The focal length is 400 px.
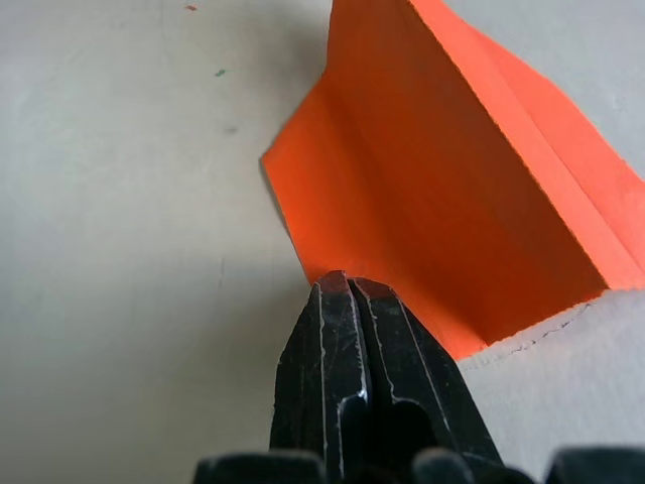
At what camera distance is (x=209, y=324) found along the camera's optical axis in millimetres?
101

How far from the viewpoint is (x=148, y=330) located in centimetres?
9.9

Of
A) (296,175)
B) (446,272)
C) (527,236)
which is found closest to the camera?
(527,236)

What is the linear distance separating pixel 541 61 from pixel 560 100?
25 millimetres

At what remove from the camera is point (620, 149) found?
0.457ft

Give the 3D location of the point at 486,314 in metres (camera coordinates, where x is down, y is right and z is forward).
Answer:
(0.018, 0.039, 0.092)

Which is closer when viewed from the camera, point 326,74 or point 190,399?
point 190,399

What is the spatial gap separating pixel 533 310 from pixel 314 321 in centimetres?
4.5

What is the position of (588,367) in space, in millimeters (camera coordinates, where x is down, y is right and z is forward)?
(35, 73, 106)

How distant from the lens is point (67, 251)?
0.351 ft

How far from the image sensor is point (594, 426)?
9.9 cm

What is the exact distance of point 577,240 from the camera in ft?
0.227

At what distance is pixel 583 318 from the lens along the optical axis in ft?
0.370

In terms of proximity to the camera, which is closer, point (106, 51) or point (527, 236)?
point (527, 236)

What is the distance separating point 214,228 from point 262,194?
0.018m

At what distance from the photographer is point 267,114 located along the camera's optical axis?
136 millimetres

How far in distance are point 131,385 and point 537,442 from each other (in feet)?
0.327

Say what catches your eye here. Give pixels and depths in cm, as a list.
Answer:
- paper (444, 222): 9.7 cm
